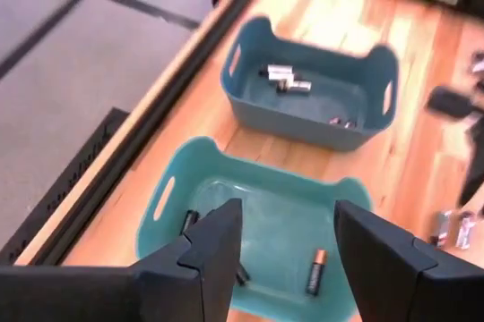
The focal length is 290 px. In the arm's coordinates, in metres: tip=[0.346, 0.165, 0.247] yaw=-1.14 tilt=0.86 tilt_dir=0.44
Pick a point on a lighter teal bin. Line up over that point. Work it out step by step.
Lighter teal bin: pixel (289, 200)
Where the gripper would land: (275, 288)
Offset right in the image ≈ 0.017 m
Offset up in the image ≈ 0.098 m
Image right, in the arm's axes = (cos(yaw), sin(yaw)) = (cos(-1.14), sin(-1.14)) = (0.418, -0.909)
Image up, in the arm's axes = (-sin(yaw), cos(yaw)) = (0.909, 0.418)
Move = offset right · image right + offset up · image up = 0.017 · (0.418, -0.909) + 0.098 · (0.909, 0.418) = (0.096, 0.026) m
New position = tip + move = (0.346, 0.165) + (0.096, 0.026) = (0.442, 0.191) m
Length of the move = √(0.096² + 0.026²) = 0.099 m
Already lined up (within 0.02 m)? 0.099 ≥ 0.02, so no
